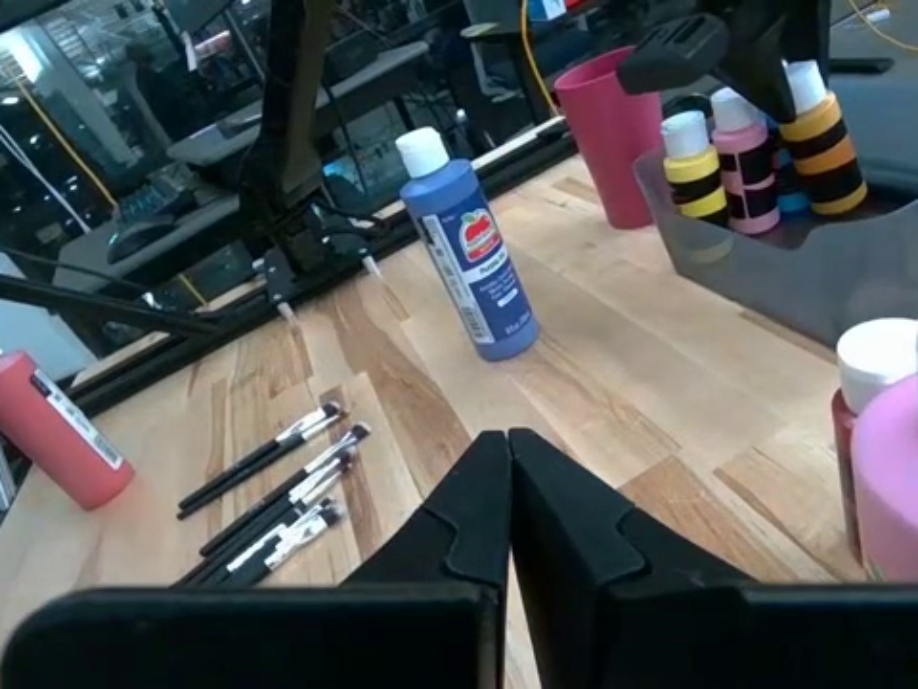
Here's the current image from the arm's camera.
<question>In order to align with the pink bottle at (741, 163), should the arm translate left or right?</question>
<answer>Hmm, right.</answer>
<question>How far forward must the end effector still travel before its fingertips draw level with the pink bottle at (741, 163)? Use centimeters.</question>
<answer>33.5cm from the fingertips.</answer>
